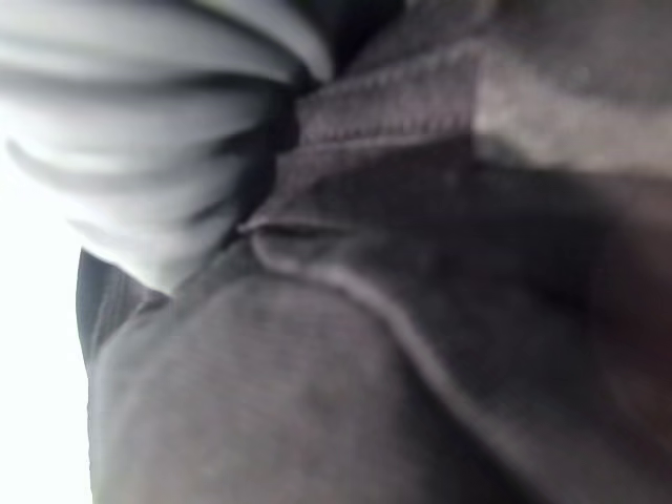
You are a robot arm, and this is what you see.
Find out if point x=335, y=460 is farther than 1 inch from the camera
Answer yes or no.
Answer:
yes
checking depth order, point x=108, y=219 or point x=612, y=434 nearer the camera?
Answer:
point x=612, y=434
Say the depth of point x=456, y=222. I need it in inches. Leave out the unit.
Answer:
2.4
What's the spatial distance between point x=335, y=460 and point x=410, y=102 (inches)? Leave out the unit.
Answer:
2.6
